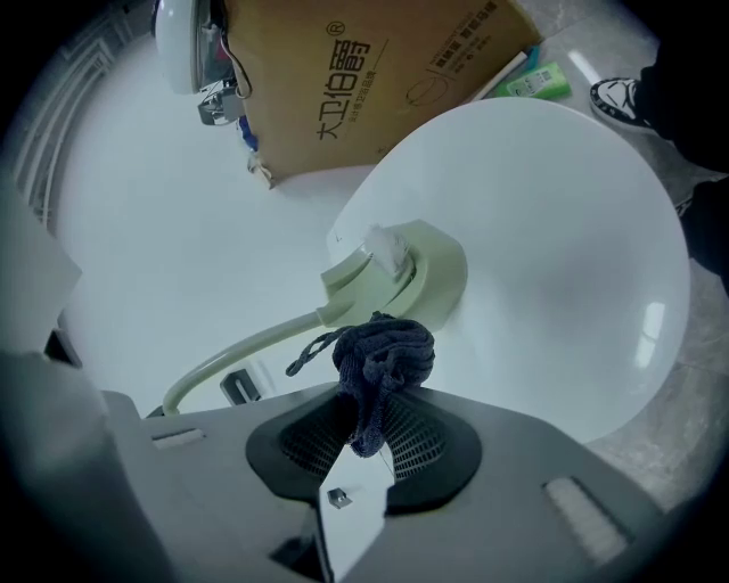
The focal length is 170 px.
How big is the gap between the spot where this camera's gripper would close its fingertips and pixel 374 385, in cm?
2.0

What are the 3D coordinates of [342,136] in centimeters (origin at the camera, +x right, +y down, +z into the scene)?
(-7.4, -53.7, 45.4)

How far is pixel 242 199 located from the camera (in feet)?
1.821

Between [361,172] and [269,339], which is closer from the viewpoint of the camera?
[269,339]

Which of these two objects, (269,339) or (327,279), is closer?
(269,339)

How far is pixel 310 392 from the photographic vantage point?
0.273 feet

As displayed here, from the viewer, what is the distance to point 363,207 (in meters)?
0.253

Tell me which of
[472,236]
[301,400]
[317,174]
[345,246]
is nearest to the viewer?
[301,400]

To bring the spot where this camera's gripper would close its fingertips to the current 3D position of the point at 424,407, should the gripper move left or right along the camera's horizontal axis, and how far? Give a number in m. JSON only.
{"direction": "right", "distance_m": 0.034}

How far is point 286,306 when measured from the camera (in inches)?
26.44

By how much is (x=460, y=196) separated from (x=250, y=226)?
2.409 feet

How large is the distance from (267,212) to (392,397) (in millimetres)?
762

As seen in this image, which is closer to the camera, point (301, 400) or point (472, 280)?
point (301, 400)

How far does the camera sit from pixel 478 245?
0.118 meters

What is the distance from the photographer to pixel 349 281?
17.1 cm

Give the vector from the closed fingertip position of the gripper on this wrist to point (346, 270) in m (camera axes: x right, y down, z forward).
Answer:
(-0.011, -0.078, 0.064)

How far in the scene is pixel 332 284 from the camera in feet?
0.560

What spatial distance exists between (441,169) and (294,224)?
0.658 metres

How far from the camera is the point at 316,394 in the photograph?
0.080 metres

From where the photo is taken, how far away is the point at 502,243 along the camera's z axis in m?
0.100

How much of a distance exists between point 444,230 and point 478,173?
56mm

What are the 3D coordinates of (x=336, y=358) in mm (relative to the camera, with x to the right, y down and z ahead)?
(-17, 38, 101)

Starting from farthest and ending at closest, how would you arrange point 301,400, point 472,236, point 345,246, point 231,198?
1. point 231,198
2. point 345,246
3. point 472,236
4. point 301,400

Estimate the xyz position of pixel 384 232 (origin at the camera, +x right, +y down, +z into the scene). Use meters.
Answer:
(0.016, -0.051, 0.135)

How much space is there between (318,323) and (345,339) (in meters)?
0.060

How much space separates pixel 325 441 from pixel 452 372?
185mm

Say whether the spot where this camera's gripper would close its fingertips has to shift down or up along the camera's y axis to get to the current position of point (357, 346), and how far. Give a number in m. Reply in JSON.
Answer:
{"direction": "up", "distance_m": 0.023}
